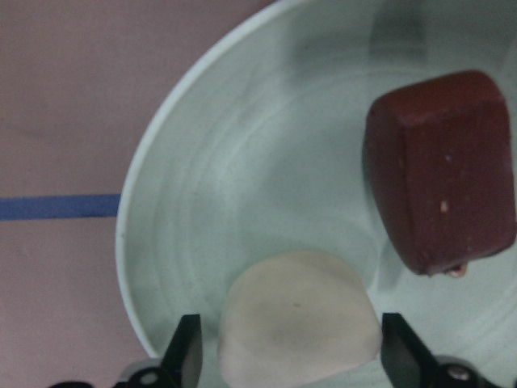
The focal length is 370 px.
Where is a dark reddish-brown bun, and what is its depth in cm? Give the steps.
Pixel: (440, 170)
Opposite edges: (419, 82), (470, 260)
Apparent span = √((470 - 419)² + (260 - 82)²) = 185 px
Real span ≈ 5.7 cm
Distance = focal length · real span / apparent span = 370 · 5.7 / 185 = 11.4 cm
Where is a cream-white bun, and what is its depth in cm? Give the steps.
Pixel: (299, 322)
Opposite edges: (219, 342), (367, 296)
Apparent span = √((367 - 219)² + (342 - 296)²) = 155 px
Real span ≈ 5.7 cm
Distance = focal length · real span / apparent span = 370 · 5.7 / 155 = 13.6 cm
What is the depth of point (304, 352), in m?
0.127
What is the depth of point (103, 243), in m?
0.157
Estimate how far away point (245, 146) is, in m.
0.140
